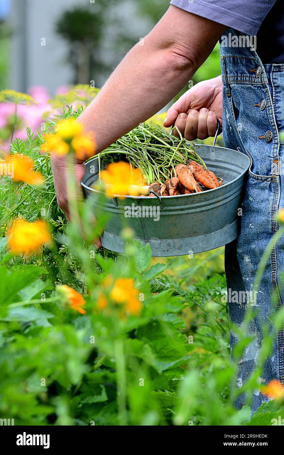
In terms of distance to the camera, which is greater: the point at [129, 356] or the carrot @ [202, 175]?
the carrot @ [202, 175]
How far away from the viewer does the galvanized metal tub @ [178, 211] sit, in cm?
146.1 cm
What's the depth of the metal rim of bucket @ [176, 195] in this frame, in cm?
142.8 cm
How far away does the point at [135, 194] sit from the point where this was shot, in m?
1.476 m
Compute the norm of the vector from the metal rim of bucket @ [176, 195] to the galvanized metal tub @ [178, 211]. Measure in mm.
45 mm
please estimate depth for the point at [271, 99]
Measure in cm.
157.7 cm
